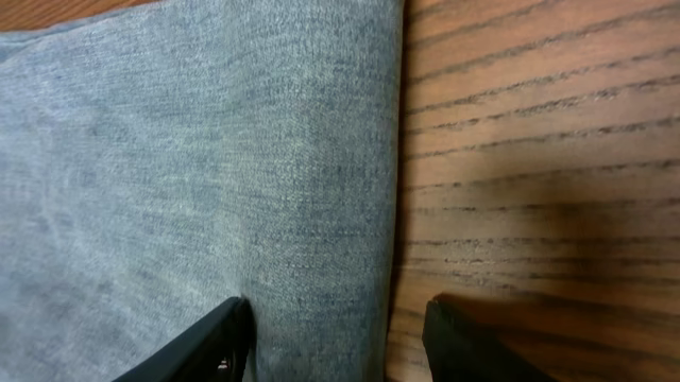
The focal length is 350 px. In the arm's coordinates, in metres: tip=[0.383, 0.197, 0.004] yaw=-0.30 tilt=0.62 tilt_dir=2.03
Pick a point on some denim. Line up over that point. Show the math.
Denim: pixel (199, 111)
Where the gripper would land: (336, 316)
Gap right in the picture ≈ -0.061 m
Gap up in the picture ≈ 0.064 m
Picture right, in the arm's axes = (cos(yaw), sin(yaw)) = (cos(-0.30), sin(-0.30)) = (0.955, -0.296)
Picture up, in the arm's axes = (-sin(yaw), cos(yaw)) = (0.296, 0.955)
Move = gap right × picture right + gap up × picture up = -0.061 × (0.955, -0.296) + 0.064 × (0.296, 0.955) = (-0.039, 0.079) m
Target = tip + move = (0.383, 0.197) + (-0.039, 0.079) = (0.344, 0.276) m
Length of the move = √((-0.039)² + 0.079²) = 0.088 m
Already lined up (within 0.02 m)? 0.088 ≥ 0.02, so no
